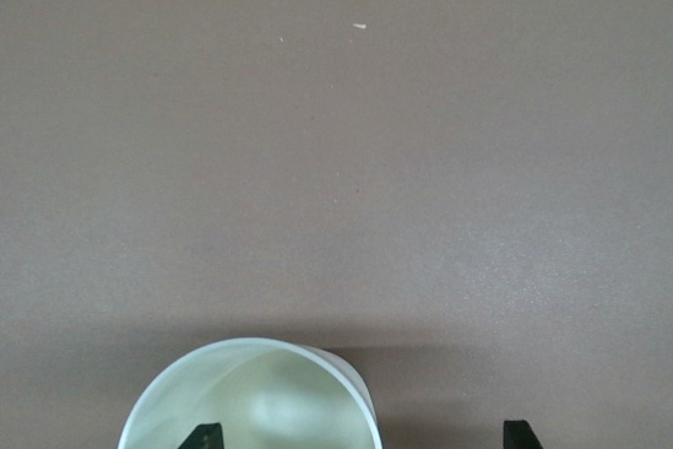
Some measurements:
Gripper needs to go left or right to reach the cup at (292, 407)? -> Left
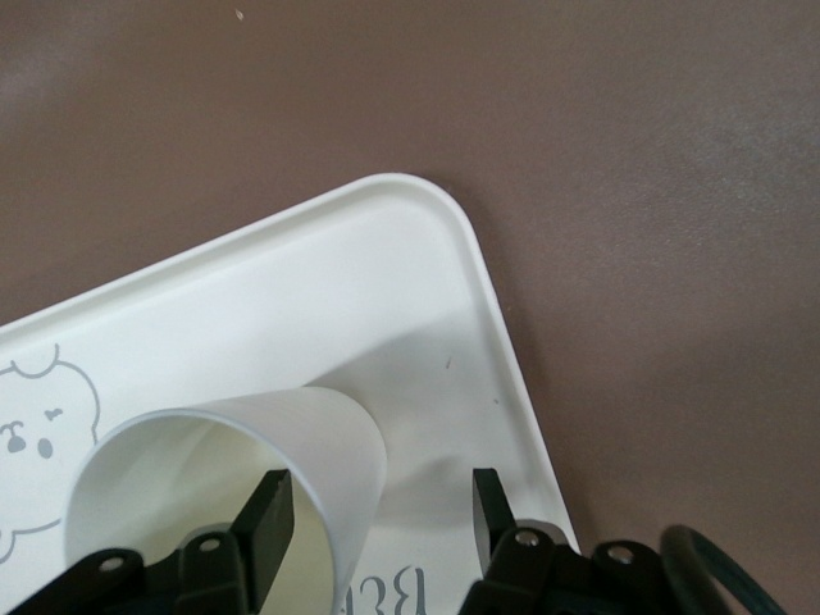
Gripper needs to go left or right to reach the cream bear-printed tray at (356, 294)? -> Left
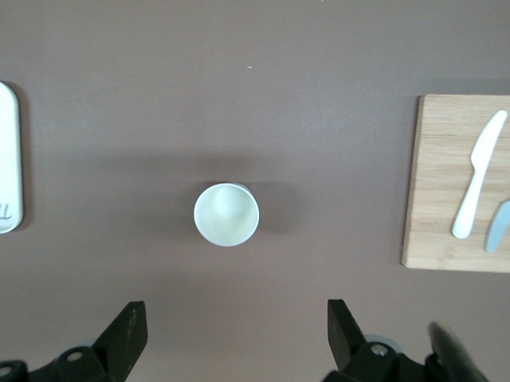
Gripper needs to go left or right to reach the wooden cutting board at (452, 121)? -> Right
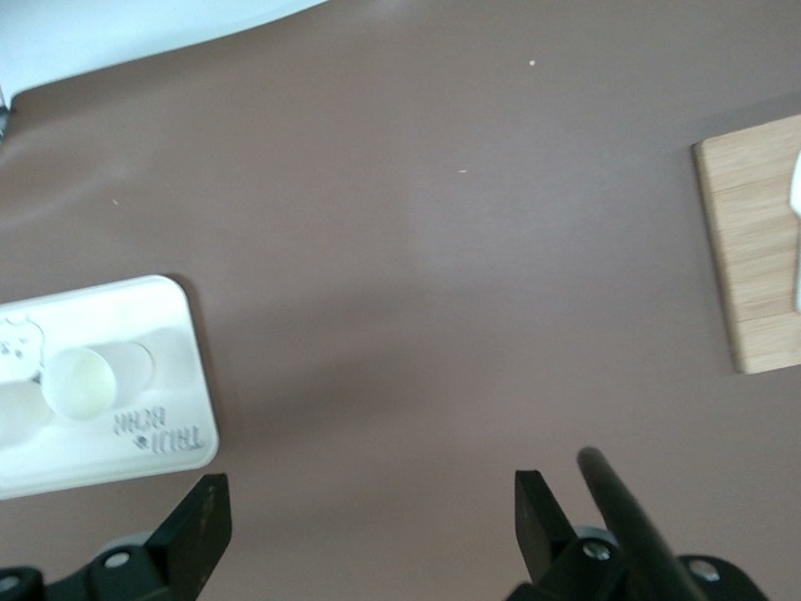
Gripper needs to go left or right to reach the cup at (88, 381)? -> Left
